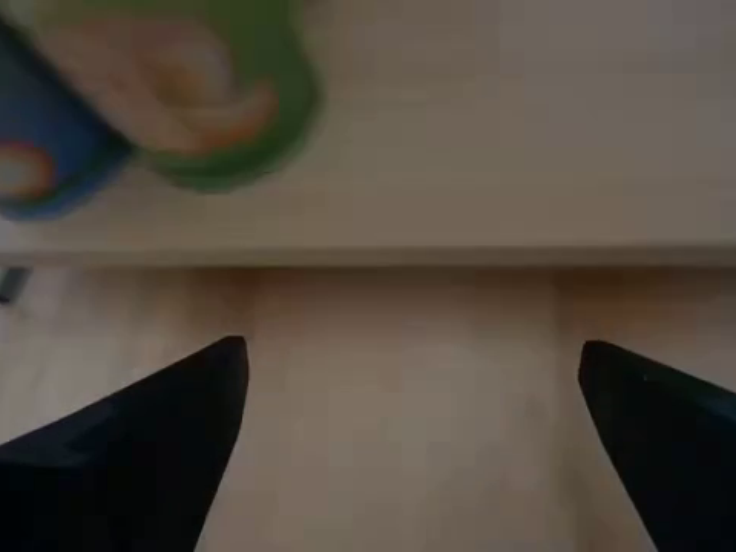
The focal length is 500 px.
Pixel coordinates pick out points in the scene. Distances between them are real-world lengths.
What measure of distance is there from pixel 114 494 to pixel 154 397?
0.054ft

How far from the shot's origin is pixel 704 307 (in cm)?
15.8

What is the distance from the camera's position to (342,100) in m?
0.168

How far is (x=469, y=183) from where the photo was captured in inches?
5.69

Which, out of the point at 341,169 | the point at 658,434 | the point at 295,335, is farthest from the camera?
the point at 295,335

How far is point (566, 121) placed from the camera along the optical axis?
0.146m

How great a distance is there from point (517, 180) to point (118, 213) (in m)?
0.129

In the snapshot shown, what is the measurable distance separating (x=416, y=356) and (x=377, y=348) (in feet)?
0.046

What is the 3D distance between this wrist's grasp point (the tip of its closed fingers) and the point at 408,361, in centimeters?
6.3

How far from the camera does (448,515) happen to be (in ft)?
0.489

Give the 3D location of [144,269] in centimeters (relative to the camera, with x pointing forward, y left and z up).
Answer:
(21.0, 9.3, 0.3)

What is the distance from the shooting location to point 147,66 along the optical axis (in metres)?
0.117

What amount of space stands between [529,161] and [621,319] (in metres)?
0.063

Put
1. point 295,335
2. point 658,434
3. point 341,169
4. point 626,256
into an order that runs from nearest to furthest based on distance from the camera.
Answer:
1. point 658,434
2. point 626,256
3. point 341,169
4. point 295,335

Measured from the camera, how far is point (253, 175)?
15.8cm

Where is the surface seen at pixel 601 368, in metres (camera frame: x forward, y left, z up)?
(0.098, -0.047, -0.019)

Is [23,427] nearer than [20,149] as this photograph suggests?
No

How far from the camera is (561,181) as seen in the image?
0.138m

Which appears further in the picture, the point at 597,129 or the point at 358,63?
the point at 358,63

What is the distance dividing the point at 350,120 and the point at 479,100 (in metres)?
0.042

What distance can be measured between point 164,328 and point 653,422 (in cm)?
17.1

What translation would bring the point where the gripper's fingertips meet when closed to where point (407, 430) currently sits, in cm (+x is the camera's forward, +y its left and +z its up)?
(5.3, 0.0, -3.0)

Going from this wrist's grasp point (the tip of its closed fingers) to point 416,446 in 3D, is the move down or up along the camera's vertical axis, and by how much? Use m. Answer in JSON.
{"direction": "down", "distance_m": 0.035}

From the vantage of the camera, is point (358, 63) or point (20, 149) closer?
point (20, 149)

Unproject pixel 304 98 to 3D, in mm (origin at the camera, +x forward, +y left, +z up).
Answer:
(156, 20, 55)

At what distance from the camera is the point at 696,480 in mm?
73

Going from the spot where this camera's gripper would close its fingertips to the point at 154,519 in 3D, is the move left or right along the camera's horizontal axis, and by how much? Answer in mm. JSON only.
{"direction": "left", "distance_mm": 43}
